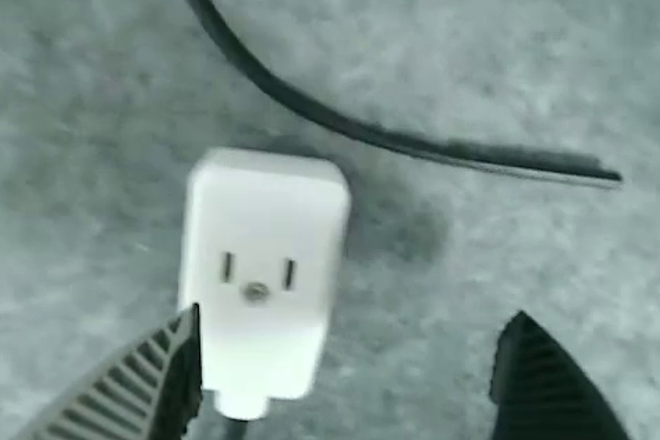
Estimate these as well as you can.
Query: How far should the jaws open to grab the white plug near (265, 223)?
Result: I'd say 0.032 metres.
